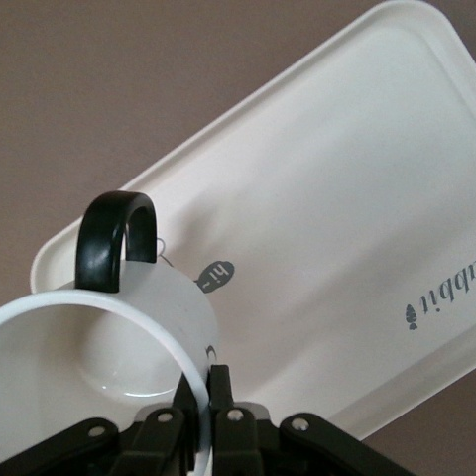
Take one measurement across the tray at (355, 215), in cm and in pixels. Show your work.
True size ≈ 22.8 cm
Opposite edges: (263, 86), (452, 381)
Apparent size = √((452 - 263)² + (381 - 86)²) = 350 px
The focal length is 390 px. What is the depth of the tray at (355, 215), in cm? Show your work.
Depth = focal length × true size / apparent size = 390 × 22.8 / 350 = 25.4 cm
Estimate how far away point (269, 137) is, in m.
0.243
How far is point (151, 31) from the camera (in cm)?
24.1
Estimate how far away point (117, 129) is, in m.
0.247
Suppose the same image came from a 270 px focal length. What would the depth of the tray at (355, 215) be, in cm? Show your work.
Depth = focal length × true size / apparent size = 270 × 22.8 / 350 = 17.6 cm
